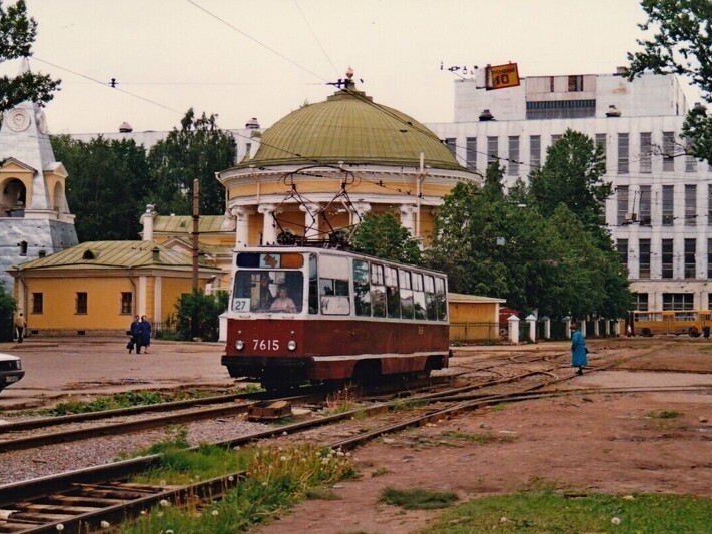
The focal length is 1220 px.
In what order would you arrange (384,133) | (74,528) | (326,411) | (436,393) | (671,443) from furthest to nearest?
(384,133)
(436,393)
(326,411)
(671,443)
(74,528)

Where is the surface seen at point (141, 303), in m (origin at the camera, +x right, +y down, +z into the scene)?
(-11.42, 1.92, 64.78)

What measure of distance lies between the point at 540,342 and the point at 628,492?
57.4m

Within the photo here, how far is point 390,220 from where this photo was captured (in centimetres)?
6314

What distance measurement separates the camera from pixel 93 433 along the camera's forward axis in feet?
52.8

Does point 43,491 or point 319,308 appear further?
point 319,308

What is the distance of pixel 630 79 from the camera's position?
38.1 meters

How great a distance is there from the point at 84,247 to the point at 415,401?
166ft

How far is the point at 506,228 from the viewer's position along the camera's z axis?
67.5 metres

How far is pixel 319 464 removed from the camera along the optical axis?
12.5m

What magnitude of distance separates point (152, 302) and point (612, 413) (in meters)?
46.6

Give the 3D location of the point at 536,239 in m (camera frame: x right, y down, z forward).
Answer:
(10.36, -1.55, 70.09)

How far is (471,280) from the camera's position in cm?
6556

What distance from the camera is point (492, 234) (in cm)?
6632

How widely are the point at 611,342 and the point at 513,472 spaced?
6043 centimetres

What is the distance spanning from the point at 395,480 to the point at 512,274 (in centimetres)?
5664

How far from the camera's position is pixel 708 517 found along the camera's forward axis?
9939mm

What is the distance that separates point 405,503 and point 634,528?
7.73ft

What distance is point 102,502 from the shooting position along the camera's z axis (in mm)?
10427

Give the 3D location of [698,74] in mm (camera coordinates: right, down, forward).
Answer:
(10143, -5695, 36151)

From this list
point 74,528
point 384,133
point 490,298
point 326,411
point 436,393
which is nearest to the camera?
point 74,528

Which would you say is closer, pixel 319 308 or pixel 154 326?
pixel 319 308

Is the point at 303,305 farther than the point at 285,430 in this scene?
Yes
